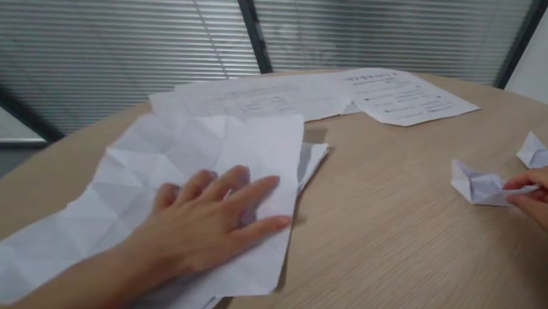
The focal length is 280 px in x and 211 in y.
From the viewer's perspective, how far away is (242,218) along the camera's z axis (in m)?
0.308

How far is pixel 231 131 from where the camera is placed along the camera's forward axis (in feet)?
1.375

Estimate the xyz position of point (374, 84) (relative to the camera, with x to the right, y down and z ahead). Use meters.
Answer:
(0.200, -0.194, 0.571)

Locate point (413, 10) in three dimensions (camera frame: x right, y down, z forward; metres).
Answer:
(0.504, -0.714, 1.027)

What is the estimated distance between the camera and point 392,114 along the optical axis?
1.495 ft

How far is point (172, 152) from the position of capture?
15.88 inches

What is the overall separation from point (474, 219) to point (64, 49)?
1.544m

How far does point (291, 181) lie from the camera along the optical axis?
0.339 m

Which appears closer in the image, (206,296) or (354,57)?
(206,296)

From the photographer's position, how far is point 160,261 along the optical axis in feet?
0.806

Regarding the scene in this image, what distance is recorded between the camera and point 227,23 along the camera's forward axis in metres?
1.206

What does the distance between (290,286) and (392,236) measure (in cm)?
11.0

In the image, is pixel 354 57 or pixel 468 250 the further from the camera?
pixel 354 57

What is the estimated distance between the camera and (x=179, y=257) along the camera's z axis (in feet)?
0.815

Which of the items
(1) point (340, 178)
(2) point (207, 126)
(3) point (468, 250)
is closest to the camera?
(3) point (468, 250)

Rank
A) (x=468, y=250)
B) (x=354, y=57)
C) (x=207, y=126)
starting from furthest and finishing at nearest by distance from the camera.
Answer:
(x=354, y=57) > (x=207, y=126) > (x=468, y=250)

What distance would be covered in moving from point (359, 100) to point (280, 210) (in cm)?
33.0

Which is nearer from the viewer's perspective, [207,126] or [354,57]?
[207,126]

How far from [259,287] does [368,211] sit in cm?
13.8

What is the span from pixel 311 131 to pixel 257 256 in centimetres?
26.0

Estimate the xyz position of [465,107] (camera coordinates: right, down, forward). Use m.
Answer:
(0.337, -0.123, 0.449)

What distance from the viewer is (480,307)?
17.0cm

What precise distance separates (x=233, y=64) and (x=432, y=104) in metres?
1.017
